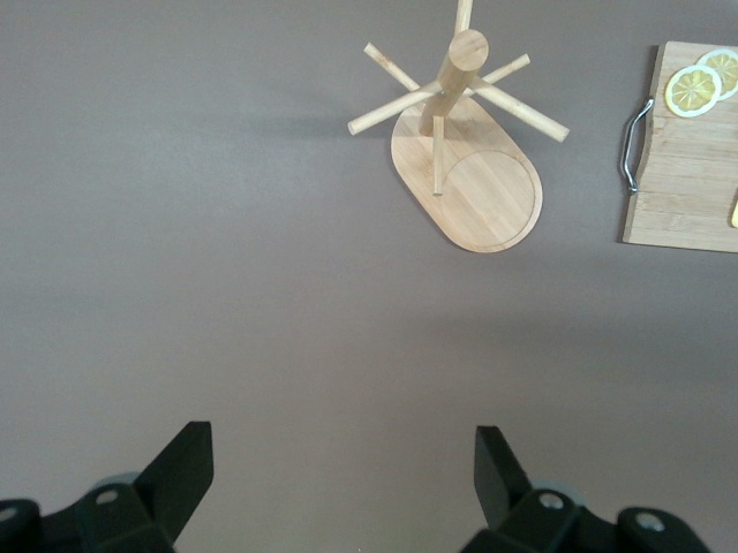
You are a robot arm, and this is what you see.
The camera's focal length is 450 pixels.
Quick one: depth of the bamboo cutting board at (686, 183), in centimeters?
approximately 54.9 cm
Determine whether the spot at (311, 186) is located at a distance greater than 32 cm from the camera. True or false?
true
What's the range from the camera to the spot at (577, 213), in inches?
approximately 22.5 in
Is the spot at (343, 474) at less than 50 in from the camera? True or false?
true
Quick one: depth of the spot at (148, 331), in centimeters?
approximately 60.5 cm
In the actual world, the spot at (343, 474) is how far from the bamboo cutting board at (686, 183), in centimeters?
approximately 59.3 cm
